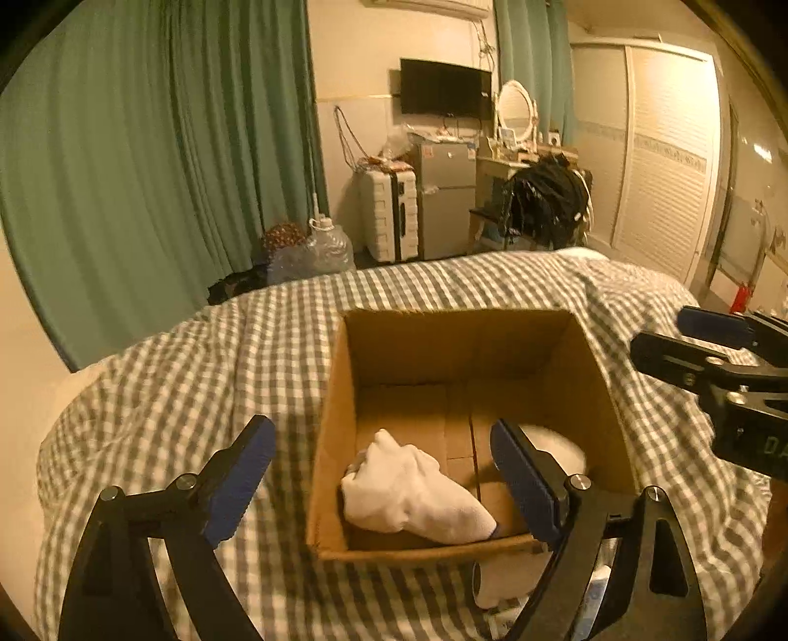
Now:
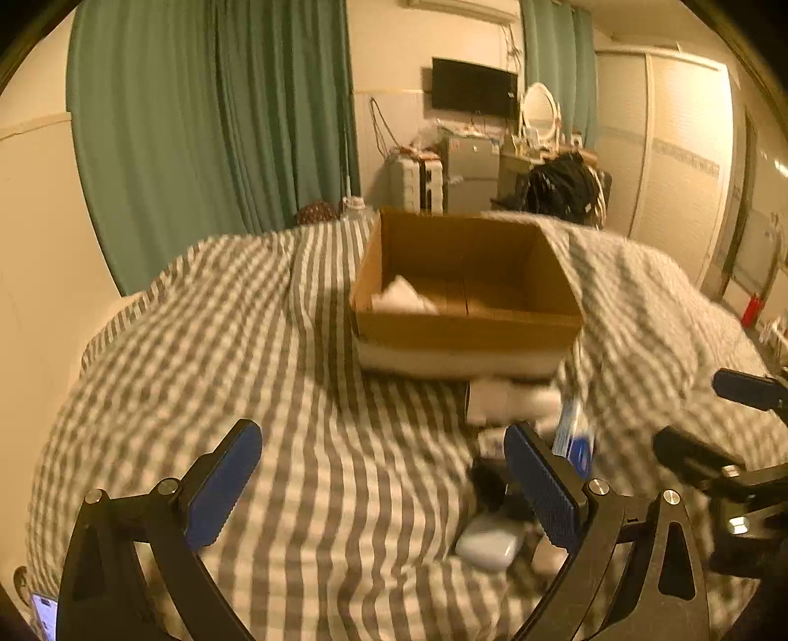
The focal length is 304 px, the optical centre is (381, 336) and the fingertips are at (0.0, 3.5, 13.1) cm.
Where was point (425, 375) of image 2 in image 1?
[422, 558]
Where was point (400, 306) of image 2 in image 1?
[383, 491]
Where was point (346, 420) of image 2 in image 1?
[332, 620]
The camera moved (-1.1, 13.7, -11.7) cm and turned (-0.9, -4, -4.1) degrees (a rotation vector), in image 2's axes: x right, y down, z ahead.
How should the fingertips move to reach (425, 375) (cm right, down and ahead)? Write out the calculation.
Same point in image 1: (422, 558)
Lens distortion: too large to triangulate
Depth ≈ 30.7 cm
Right of the camera = (x - centre x) * depth / focal length = (425 - 381) * 30.7 / 304 = 4.4 cm
Down from the camera = (y - centre y) * depth / focal length = (375 - 336) * 30.7 / 304 = 3.9 cm
Offset = (right, down, depth) - fingertips = (4.4, 3.9, 30.7) - (0.0, 3.5, 13.1) = (4.4, 0.4, 17.6) cm
Between the fingers? no
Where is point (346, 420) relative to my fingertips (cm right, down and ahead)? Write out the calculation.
Same point in image 1: (332, 620)
Lens distortion: too large to triangulate
Depth ≈ 28.6 cm
Right of the camera ≈ -3.4 cm
Down from the camera ≈ 8.2 cm
Offset = (right, down, depth) - fingertips = (-3.4, 8.2, 28.6) - (0.0, 3.5, 13.1) = (-3.4, 4.7, 15.5) cm
Between the fingers? no
